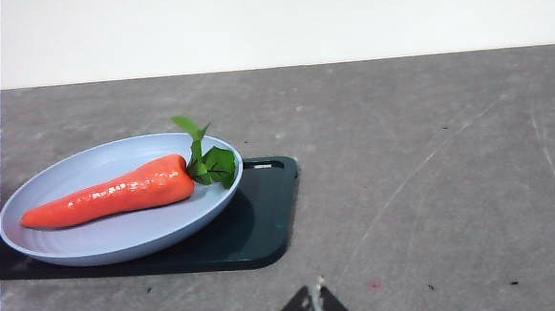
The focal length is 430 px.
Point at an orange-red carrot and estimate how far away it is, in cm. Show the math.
Location: (160, 182)
Edges: (22, 224), (187, 173)
Span in the image = √((187 − 22)² + (224 − 173)²) = 173 px
Real span ≈ 13.7 cm
Distance = focal length × real span / span in the image = 430 × 13.7 / 173 = 34.1 cm
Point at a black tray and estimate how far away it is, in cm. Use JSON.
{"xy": [246, 238], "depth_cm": 33.6}
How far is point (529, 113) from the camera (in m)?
0.484
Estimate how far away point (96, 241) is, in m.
0.347
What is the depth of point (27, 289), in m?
0.322
